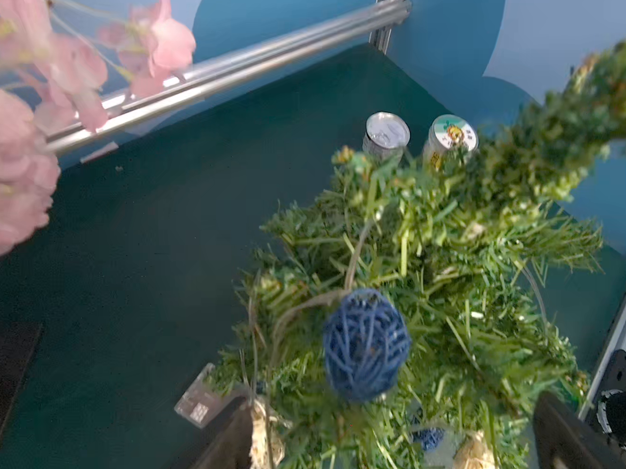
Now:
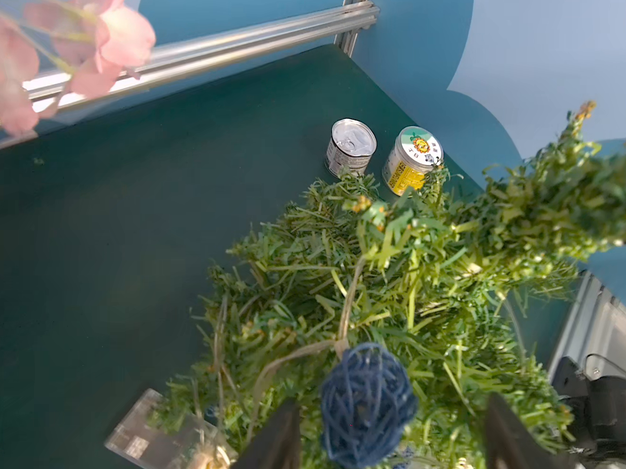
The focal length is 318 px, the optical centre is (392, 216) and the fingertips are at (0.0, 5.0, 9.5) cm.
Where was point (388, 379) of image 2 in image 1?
[382, 320]
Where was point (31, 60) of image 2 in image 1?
[101, 69]
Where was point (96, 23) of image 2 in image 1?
[148, 34]
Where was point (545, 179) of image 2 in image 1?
[522, 123]
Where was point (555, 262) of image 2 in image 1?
[539, 207]
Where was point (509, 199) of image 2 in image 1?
[495, 151]
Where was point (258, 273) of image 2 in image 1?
[288, 248]
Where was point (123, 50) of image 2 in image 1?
[170, 55]
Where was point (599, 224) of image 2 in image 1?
[562, 155]
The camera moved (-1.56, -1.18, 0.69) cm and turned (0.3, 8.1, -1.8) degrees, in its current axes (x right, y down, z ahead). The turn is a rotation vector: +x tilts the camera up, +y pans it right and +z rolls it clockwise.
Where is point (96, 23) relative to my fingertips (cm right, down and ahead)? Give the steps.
In image 1: (148, 34)
Lens distortion: small
Corrected for the turn = (148, 34) rotated by (-0.3, -8.1, 1.8) degrees = (75, 3)
Parallax in x = 75 - 96 = -21 px
Pixels from centre = 75 - 392 = -317 px
Depth = (focal length * move right - pixels from centre * move ahead) / parallax = (318 * (-1.56) - (-317) * 0.69) / (-21) = (-496.08 - (-218.73)) / (-21) = -277.35 / (-21) = 13.2 cm
Right of the camera: about -12.3 cm
Down from the camera: about -7.5 cm
From the fingertips = (right, down, depth) - fingertips = (-12.3, -7.5, 13.2) - (0.0, 5.0, 9.5) = (-12.3, -12.5, 3.7) cm
Would the fingertips close on that exact spot? no
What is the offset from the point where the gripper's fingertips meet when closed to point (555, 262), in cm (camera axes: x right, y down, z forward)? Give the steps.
In image 1: (539, 207)
Lens distortion: small
Corrected for the turn = (539, 207) rotated by (-0.3, -8.1, 1.8) degrees = (488, 213)
Parallax in x = 488 - 555 = -67 px
Pixels from centre = 488 - 392 = 96 px
Depth = (focal length * move right - pixels from centre * move ahead) / parallax = (318 * (-1.56) - 96 * 0.69) / (-67) = (-496.08 - 66.24) / (-67) = -562.32 / (-67) = 8.4 cm
Right of the camera = (x - centre x) * depth / focal length = (555 - 392) * 8.4 / 318 = 4.3 cm
Down from the camera = (y - centre y) * depth / focal length = (262 - 216) * 8.4 / 318 = 1.2 cm
From the fingertips = (right, down, depth) - fingertips = (4.3, 1.2, 8.4) - (0.0, 5.0, 9.5) = (4.3, -3.8, -1.1) cm
Would the fingertips close on that exact spot? no
